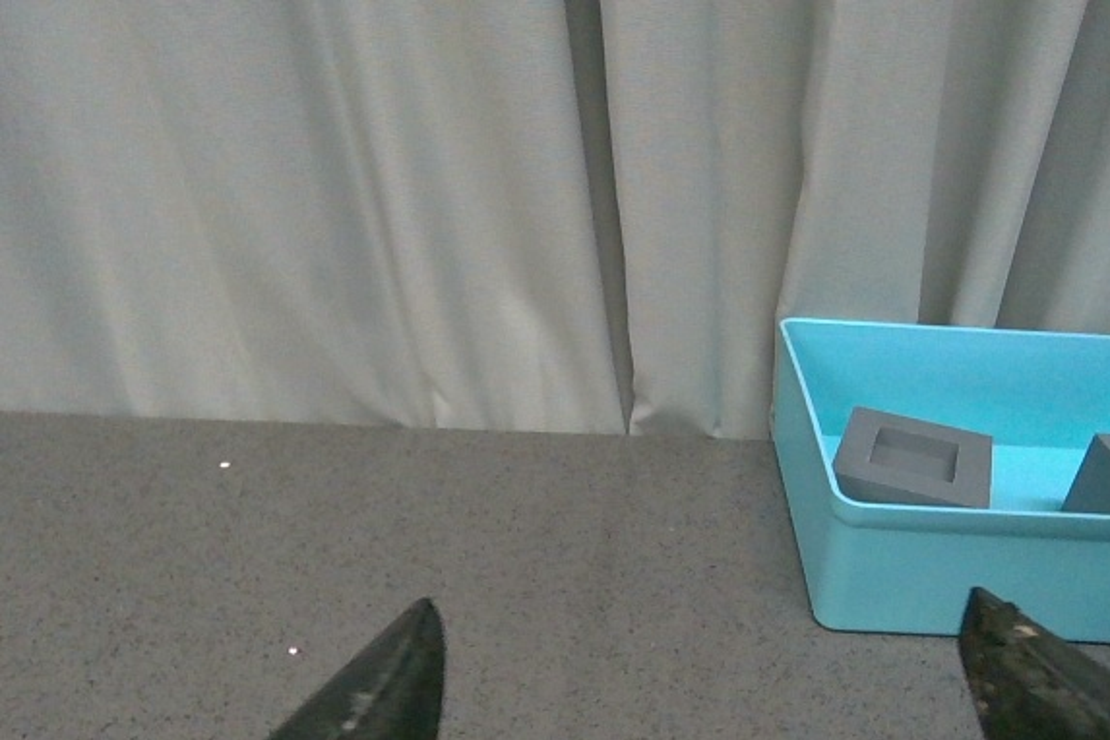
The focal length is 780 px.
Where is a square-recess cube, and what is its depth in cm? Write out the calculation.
Pixel: (894, 460)
Endpoints: (840, 449), (991, 482)
Size in the image = √((991 - 840)² + (482 - 449)²) = 155 px
Physical size ≈ 9.0 cm
Depth = focal length · physical size / size in the image = 780 · 9.0 / 155 = 45.3 cm
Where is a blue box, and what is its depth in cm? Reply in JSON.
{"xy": [888, 566], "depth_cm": 42.7}
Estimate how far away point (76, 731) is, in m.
0.395
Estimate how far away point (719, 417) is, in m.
0.651
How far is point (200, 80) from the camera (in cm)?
50.0
